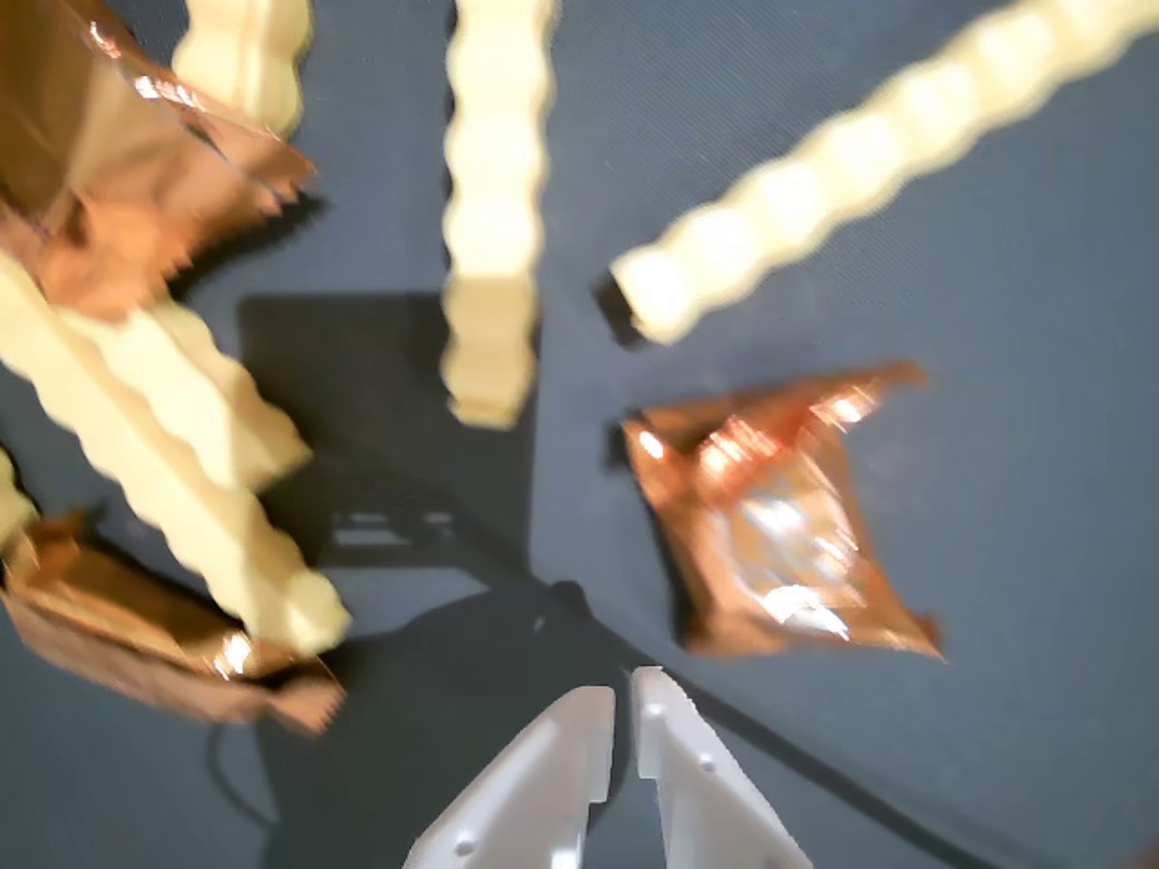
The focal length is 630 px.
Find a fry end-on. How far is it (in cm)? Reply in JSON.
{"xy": [493, 201], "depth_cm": 10.1}
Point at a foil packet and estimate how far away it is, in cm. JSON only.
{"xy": [779, 516], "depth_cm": 10.2}
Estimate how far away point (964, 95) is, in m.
0.085
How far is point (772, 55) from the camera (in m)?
0.096
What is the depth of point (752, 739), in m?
0.139
